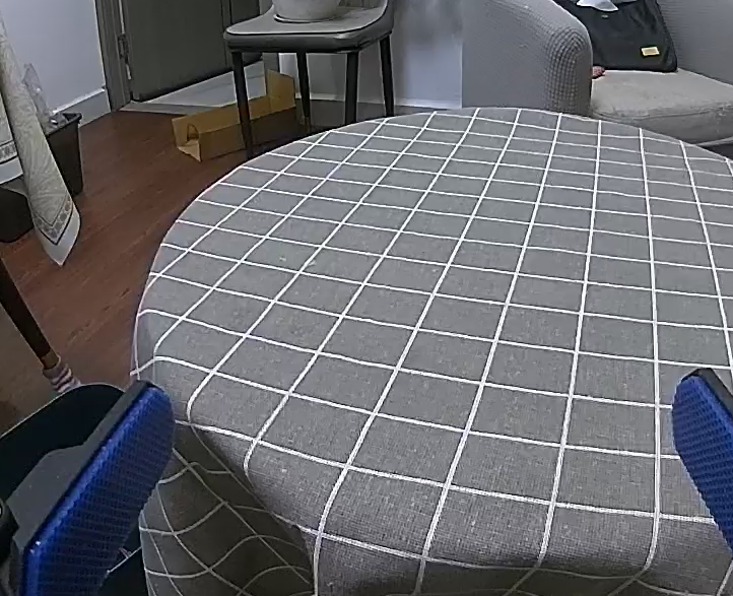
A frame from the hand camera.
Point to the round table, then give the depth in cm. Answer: (525, 267), 36.6 centimeters
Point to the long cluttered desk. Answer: Long cluttered desk not visible
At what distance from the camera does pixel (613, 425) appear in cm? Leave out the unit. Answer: 25.4
